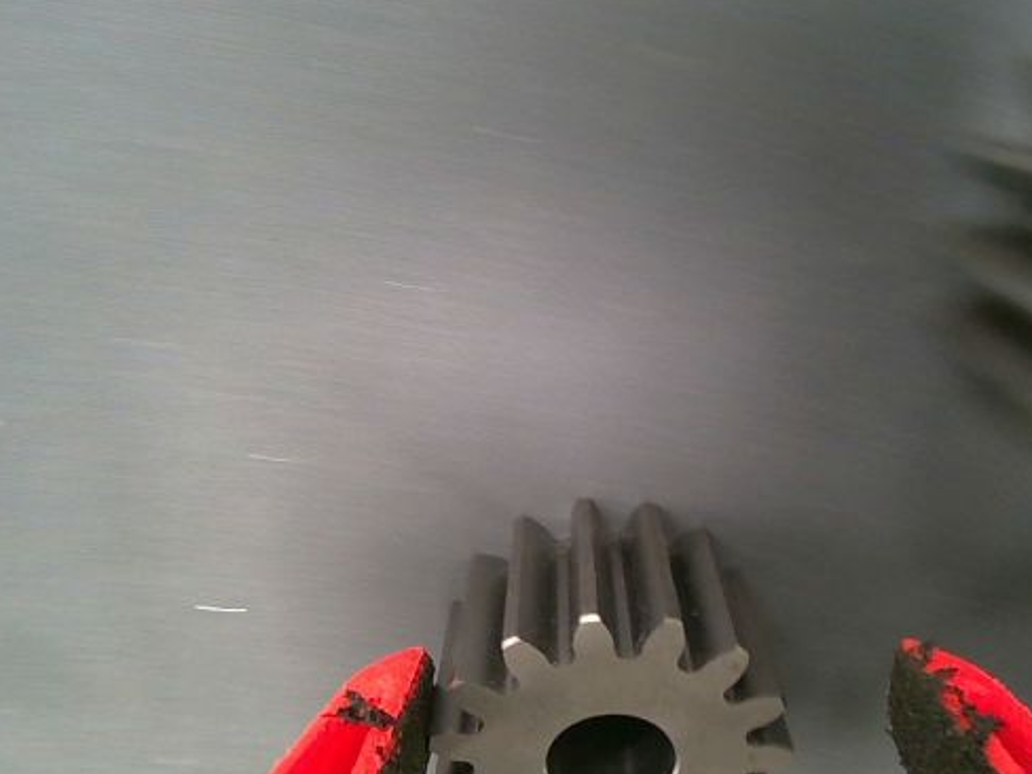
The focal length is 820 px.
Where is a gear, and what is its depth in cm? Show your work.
Location: (614, 709)
Endpoints: (440, 689), (779, 689)
Size in pixels = 779 - 440 = 339 px
Physical size ≈ 3.6 cm
Depth = focal length * physical size / size in pixels = 820 * 3.6 / 339 = 8.7 cm
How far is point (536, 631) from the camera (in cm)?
8.4
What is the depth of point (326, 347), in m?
0.094
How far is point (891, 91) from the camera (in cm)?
8.4
